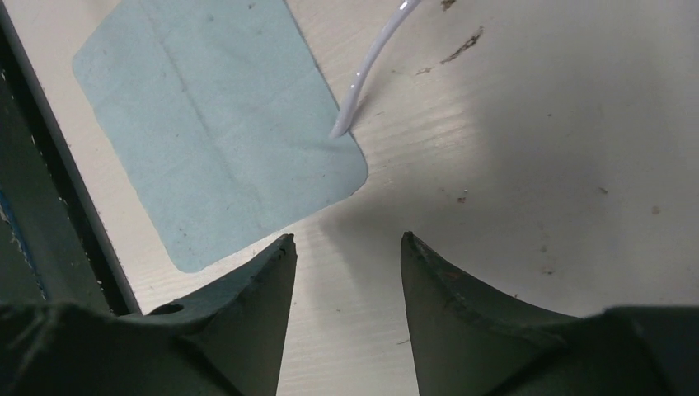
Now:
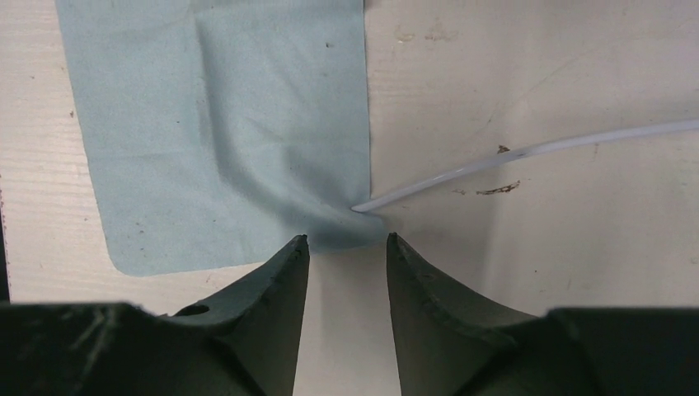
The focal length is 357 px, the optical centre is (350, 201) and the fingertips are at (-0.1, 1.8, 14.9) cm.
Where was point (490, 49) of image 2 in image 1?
out of view
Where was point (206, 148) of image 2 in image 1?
[204, 146]
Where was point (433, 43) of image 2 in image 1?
out of view
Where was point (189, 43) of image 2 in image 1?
[166, 68]
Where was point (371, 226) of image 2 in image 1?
[356, 155]
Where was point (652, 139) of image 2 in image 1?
out of view
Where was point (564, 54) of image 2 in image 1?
out of view
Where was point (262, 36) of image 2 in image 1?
[206, 31]
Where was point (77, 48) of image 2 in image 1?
[102, 112]
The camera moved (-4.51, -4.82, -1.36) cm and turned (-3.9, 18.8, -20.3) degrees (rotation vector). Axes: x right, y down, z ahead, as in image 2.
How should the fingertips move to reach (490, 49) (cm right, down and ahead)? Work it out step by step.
Match in image 1: out of view, so can't triangulate
Estimated depth ~ 13.9 cm
Right of the camera = (x - centre x) * depth / focal length = (490 - 350) * 13.9 / 357 = 5.5 cm
Down from the camera = (y - centre y) * depth / focal length = (49 - 201) * 13.9 / 357 = -5.9 cm
Offset = (right, down, depth) - fingertips = (5.5, -5.9, 13.9) - (-0.1, 1.8, 14.9) = (5.6, -7.7, -1.0) cm
Between the fingers? no
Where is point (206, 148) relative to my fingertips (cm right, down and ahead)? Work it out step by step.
Match in image 1: (204, 146)
Lens distortion: small
Without the rotation = (204, 146) rotated by (3.9, -18.8, 20.3) degrees = (80, 24)
Shift in x = 80 - 206 = -126 px
Pixels from centre = 80 - 350 = -270 px
Depth = (focal length * move right - pixels from centre * move ahead) / shift = (357 * (-4.51) - (-270) * (-1.36)) / (-126) = (-1610.07 - 367.2) / (-126) = -1977.27 / (-126) = 15.7 cm
Right of the camera = (x - centre x) * depth / focal length = (206 - 350) * 15.7 / 357 = -6.3 cm
Down from the camera = (y - centre y) * depth / focal length = (148 - 201) * 15.7 / 357 = -2.3 cm
Offset = (right, down, depth) - fingertips = (-6.3, -2.3, 15.7) - (-0.1, 1.8, 14.9) = (-6.2, -4.1, 0.8) cm
Between the fingers? no
